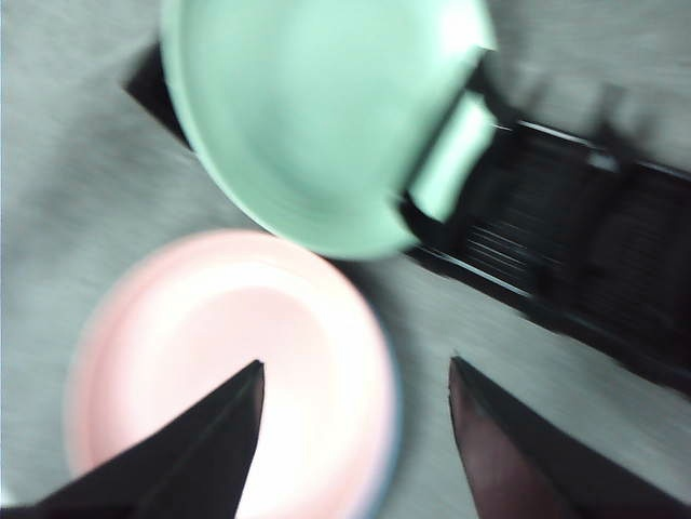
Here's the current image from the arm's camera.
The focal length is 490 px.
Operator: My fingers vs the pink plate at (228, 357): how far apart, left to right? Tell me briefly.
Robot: Close to 3.3 in left.
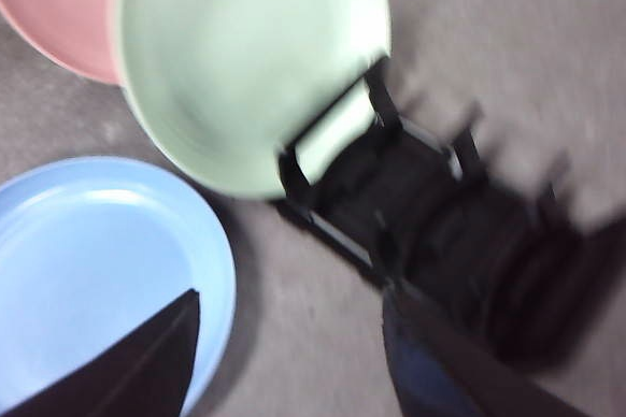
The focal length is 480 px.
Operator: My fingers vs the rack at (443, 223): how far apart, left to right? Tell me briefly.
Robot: Close to 4.0 in right.
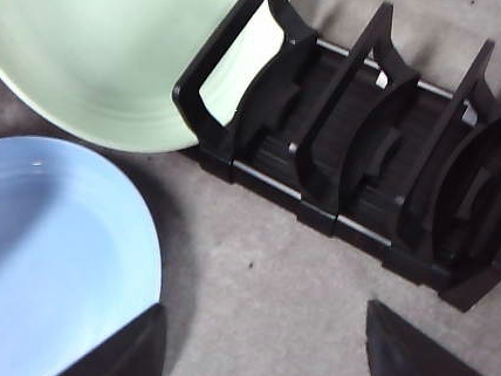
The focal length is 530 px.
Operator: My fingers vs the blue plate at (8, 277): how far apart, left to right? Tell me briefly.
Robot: Close to 6.0 in left.
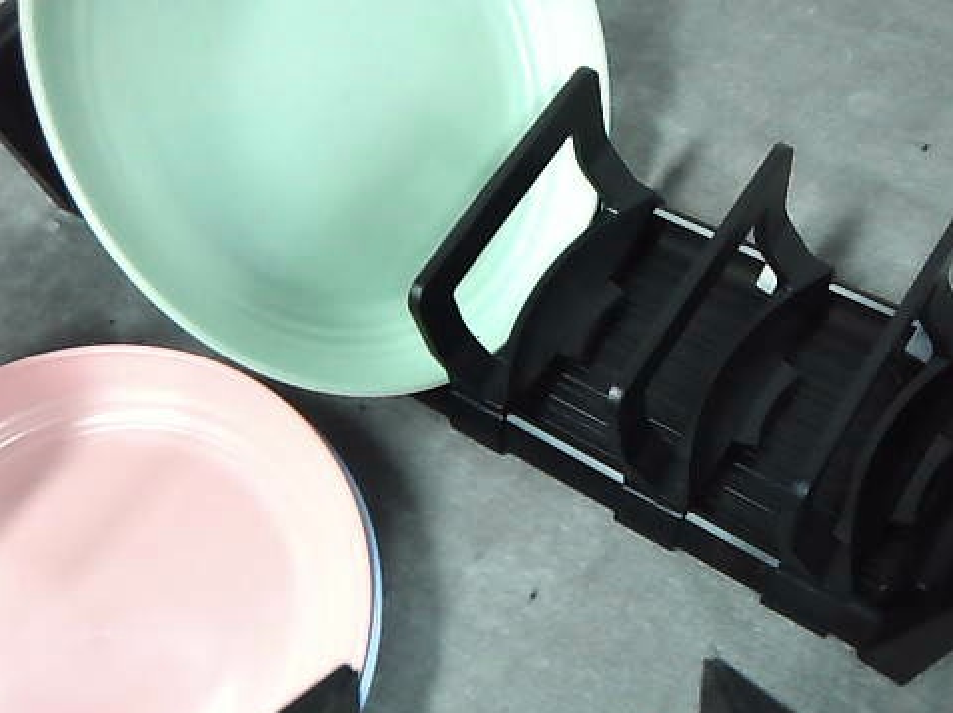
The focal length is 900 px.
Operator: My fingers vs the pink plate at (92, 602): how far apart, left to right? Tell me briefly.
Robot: Close to 6.1 in left.
